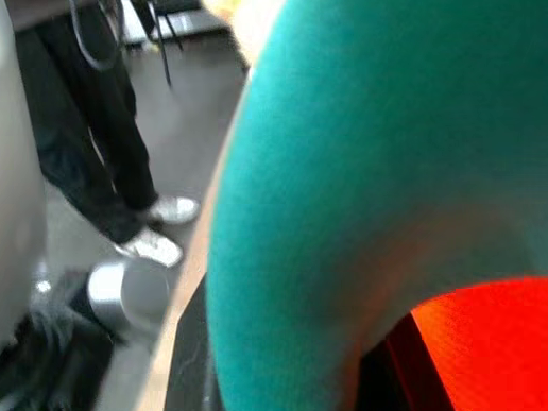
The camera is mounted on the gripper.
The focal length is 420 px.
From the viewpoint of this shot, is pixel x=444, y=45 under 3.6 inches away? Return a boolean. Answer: True
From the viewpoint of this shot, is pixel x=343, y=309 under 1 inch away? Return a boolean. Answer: False
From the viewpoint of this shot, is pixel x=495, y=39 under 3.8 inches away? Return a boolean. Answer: True
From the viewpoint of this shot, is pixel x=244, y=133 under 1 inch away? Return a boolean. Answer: False
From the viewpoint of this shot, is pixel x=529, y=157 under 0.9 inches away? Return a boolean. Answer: False
